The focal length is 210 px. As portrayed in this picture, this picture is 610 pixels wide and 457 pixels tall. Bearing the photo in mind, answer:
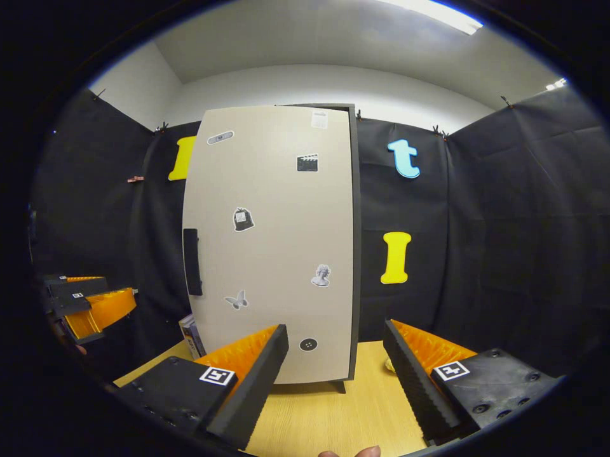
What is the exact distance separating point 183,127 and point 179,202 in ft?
1.580

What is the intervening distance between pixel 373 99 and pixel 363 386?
5.380ft

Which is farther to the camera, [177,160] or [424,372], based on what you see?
[177,160]

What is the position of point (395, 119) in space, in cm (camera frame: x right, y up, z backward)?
(51.2, 74.5, -96.3)

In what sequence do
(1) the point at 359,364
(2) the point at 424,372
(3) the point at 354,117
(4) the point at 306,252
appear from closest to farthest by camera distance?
1. (2) the point at 424,372
2. (4) the point at 306,252
3. (3) the point at 354,117
4. (1) the point at 359,364

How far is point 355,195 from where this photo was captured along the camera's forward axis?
37.6 centimetres

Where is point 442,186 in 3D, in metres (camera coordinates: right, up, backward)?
(0.721, 0.260, -0.883)

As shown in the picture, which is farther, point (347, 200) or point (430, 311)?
point (430, 311)

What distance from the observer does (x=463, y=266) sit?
2.391ft

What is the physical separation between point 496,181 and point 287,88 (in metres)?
1.334

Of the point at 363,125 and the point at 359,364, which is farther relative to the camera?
the point at 363,125

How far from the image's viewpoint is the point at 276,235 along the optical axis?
0.327 m

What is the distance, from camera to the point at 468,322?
1.992 feet

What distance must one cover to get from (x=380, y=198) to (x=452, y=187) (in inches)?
16.86

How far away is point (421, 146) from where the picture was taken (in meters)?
0.908

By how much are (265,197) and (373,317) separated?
888mm

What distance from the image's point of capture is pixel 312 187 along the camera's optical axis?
349 millimetres

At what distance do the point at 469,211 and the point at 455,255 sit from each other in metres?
0.262

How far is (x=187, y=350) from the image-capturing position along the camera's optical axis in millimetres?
554

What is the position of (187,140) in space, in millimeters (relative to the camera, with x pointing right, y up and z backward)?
(-626, 512, -837)

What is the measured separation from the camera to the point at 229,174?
310 millimetres

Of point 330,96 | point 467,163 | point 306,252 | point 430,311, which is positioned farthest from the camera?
point 330,96

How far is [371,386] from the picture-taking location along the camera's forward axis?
0.437 meters
